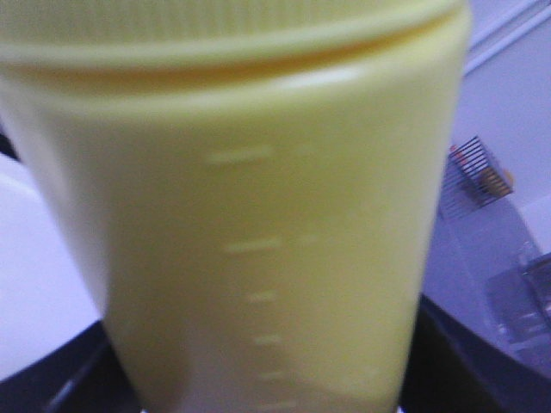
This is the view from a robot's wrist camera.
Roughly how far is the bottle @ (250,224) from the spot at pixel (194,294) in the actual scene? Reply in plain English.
The distance is about 14 mm.

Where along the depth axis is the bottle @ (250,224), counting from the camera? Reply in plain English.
Approximately 55 mm.

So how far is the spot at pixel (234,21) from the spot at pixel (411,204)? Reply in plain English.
Close to 37 mm.

